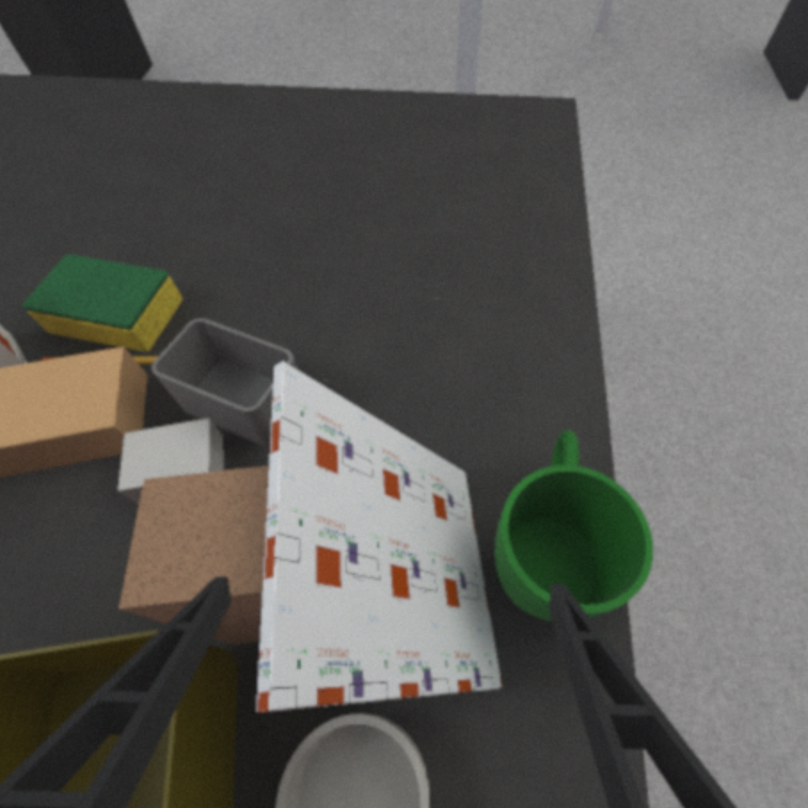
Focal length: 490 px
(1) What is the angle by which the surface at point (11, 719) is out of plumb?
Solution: 0°.
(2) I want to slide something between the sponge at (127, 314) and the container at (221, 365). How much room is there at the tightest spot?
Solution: 6.6 centimeters.
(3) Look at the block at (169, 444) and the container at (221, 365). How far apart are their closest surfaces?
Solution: 0.6 centimeters.
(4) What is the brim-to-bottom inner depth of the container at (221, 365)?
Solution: 5.5 centimeters.
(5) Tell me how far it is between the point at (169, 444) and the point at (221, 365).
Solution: 10.0 centimeters.
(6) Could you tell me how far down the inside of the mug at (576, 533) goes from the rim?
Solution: 7.3 centimeters.
